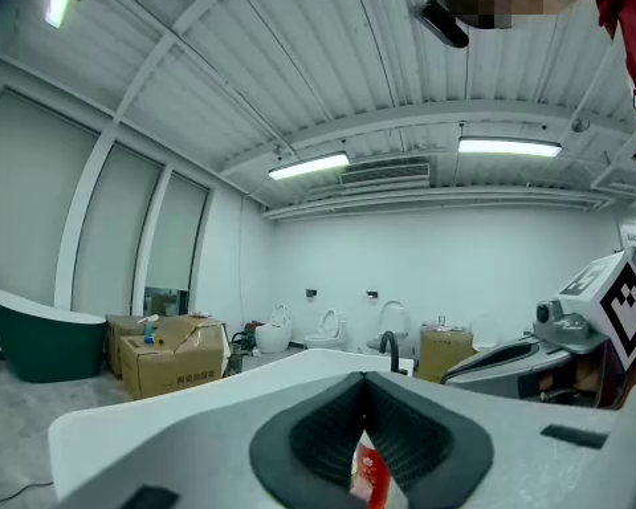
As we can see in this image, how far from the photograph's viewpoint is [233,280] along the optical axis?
3.61m

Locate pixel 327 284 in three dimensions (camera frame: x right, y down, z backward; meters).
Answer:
(0.173, 0.540, -3.611)

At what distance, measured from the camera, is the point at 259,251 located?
13.718ft

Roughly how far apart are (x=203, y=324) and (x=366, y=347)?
2.37 m

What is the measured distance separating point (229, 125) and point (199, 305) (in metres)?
2.63

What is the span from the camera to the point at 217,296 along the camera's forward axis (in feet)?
10.85

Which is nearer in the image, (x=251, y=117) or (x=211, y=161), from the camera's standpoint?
(x=251, y=117)

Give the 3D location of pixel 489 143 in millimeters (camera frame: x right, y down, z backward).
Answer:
(1704, -1230, -1495)

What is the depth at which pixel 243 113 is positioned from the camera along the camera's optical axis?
7.294 ft

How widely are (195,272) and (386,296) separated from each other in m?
3.12

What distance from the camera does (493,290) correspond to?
7.363 feet

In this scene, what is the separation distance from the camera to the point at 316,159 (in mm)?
2473

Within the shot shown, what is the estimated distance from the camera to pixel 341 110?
2.05 metres

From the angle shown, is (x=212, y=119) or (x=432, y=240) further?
(x=432, y=240)

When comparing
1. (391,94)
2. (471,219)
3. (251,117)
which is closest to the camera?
(391,94)

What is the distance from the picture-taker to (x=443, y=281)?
266.7 cm

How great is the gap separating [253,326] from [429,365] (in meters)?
2.95

